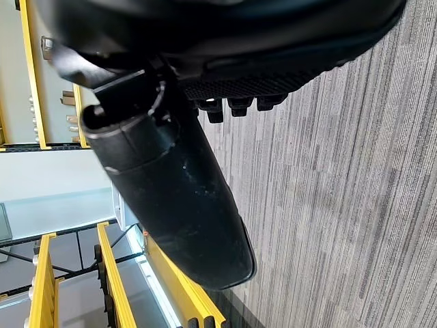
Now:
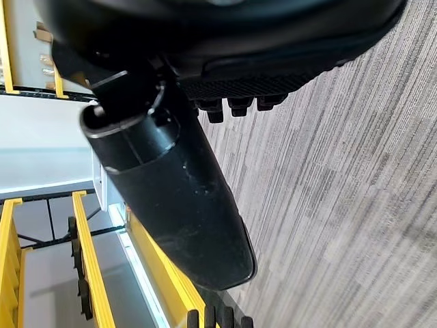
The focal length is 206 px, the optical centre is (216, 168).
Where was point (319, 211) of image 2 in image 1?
[286, 199]
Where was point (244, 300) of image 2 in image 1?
[248, 297]
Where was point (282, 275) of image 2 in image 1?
[272, 263]
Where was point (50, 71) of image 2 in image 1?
[75, 128]
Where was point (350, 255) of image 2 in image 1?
[313, 229]
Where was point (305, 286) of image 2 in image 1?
[290, 267]
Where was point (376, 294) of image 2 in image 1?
[337, 258]
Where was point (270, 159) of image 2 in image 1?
[247, 166]
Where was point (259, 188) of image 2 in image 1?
[244, 191]
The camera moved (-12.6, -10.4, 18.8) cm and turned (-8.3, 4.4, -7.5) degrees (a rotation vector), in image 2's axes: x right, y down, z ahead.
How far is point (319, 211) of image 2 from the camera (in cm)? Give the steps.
In image 1: (286, 199)
Lens distortion: small
Corrected for the turn = (286, 199) rotated by (8.3, -4.4, 7.5) degrees = (265, 176)
Disparity in x = 265 - 319 = -54 px
Pixels from centre = 265 - 216 = 49 px
Depth = (focal length * move right - pixels from centre * move ahead) / disparity = (206 * (-12.6) - 49 * 18.8) / (-54) = (-2595.6 - 921.2) / (-54) = -3516.8 / (-54) = 65.1 cm
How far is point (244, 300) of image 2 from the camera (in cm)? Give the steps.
In image 1: (248, 297)
Lens distortion: small
Corrected for the turn = (248, 297) rotated by (8.3, -4.4, 7.5) degrees = (216, 260)
Disparity in y = 260 - 300 = -40 px
Pixels from centre = 260 - 168 = 92 px
Depth = (focal length * move down - pixels from centre * move ahead) / disparity = (206 * (-10.4) - 92 * 18.8) / (-40) = (-2142.4 - 1729.6) / (-40) = -3872 / (-40) = 96.8 cm
